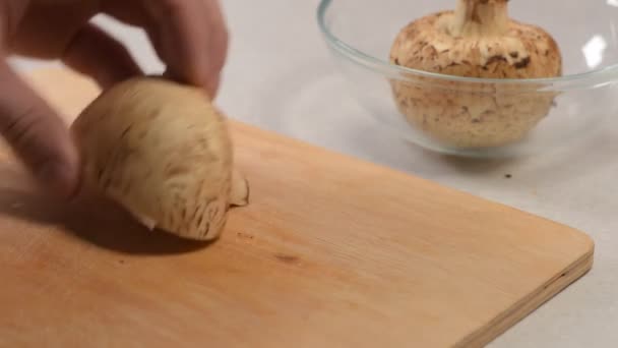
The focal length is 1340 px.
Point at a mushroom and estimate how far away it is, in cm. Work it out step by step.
Position in the image: (161, 156)
Opposite edges: (94, 101), (228, 211)
Size in pixels = √((228 − 94)² + (211 − 101)²) = 173 px
True size ≈ 6.8 cm
Depth = focal length × true size / size in pixels = 1340 × 6.8 / 173 = 52.7 cm
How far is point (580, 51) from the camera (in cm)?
68.2
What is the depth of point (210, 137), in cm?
52.4
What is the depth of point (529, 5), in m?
0.701
